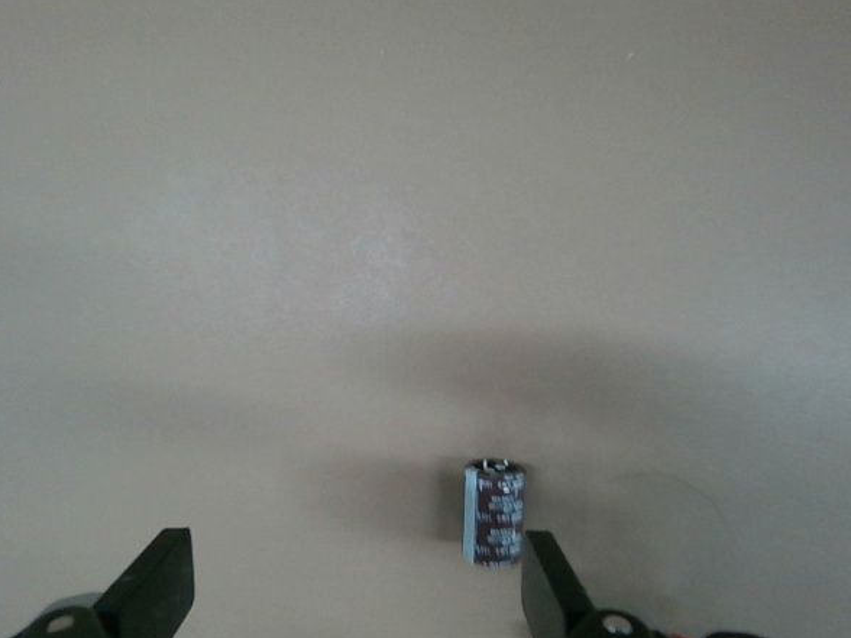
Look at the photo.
What is the depth gap between the gripper fingertips and the electrolytic capacitor @ [497, 512], along the approach direction only? No need to be exact.
10 centimetres.
Is the tool tip left of the electrolytic capacitor @ [497, 512]? Write 1 for yes and 0 for no.
1
